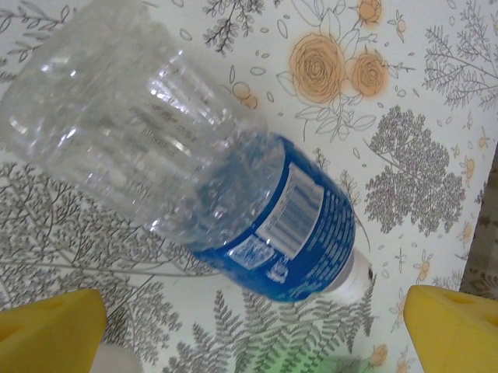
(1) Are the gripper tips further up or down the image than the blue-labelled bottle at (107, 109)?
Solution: Down
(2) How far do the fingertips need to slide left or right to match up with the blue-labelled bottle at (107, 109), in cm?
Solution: Left by 6.2 centimetres
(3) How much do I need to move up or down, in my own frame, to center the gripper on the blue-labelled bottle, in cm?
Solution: Up by 4.7 centimetres
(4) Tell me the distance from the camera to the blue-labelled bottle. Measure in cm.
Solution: 13.0 centimetres
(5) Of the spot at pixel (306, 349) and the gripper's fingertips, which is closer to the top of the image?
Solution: The gripper's fingertips
